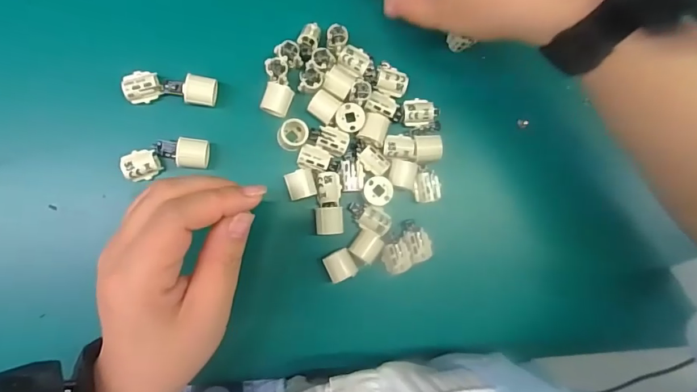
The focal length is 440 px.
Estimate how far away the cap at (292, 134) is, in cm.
30.7
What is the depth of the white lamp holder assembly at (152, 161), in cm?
29.5
